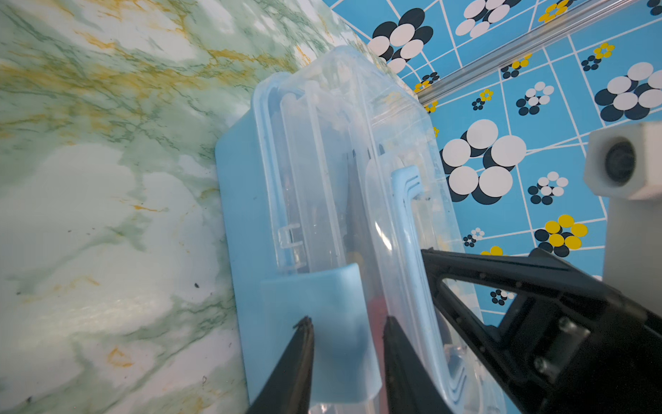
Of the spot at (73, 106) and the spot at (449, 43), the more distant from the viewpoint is the spot at (449, 43).
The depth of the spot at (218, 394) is 16.0 cm.
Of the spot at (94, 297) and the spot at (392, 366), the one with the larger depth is the spot at (94, 297).
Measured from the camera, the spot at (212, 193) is 18.1 cm away.
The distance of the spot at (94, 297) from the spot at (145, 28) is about 16.0 cm.
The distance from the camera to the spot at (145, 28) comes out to 16.7 cm.
